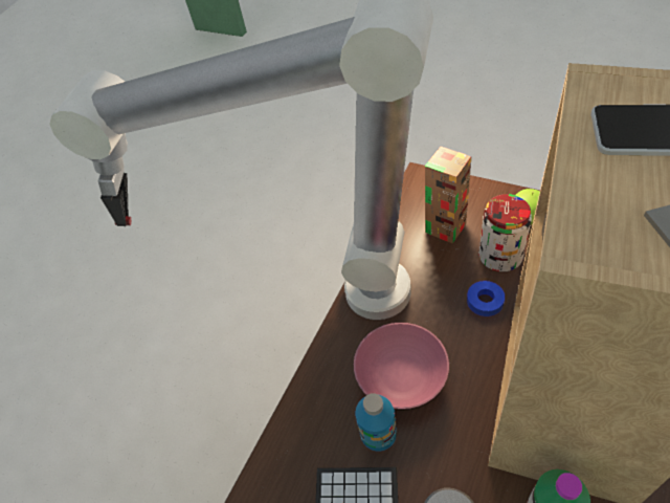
camera to the bottle located at (559, 488) distance pls
[A] 386 mm
[B] 711 mm
[B]
camera to the jar located at (505, 232) distance pls
[A] 1023 mm
[B] 2506 mm
[C] 1601 mm
[A]
camera to the box located at (446, 194) distance pls
[A] 334 mm
[B] 601 mm
[C] 1079 mm
[C]
camera to the spot at pixel (482, 68) distance pls
[A] 9535 mm
[B] 5007 mm
[C] 2629 mm
[D] 1381 mm
[C]
